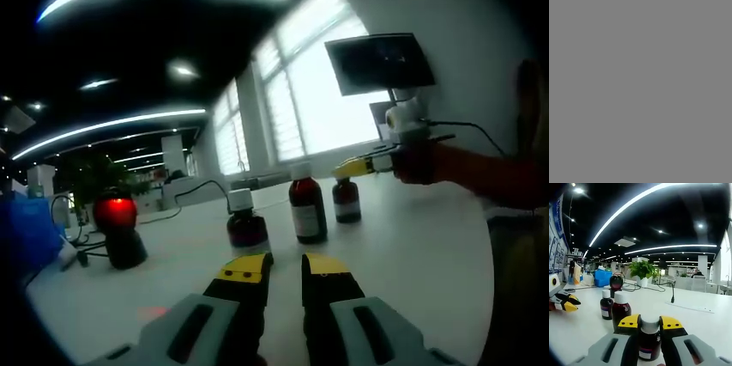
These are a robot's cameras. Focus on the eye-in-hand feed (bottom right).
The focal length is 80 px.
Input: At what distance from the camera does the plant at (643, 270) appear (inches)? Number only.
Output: 35
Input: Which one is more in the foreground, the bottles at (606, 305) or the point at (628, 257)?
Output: bottles at (606, 305)
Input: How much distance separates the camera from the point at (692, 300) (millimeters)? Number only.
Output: 458
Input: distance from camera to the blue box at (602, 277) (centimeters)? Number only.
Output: 68
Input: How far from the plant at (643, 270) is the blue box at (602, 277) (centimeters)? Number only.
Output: 44
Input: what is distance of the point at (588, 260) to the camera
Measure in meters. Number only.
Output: 5.80
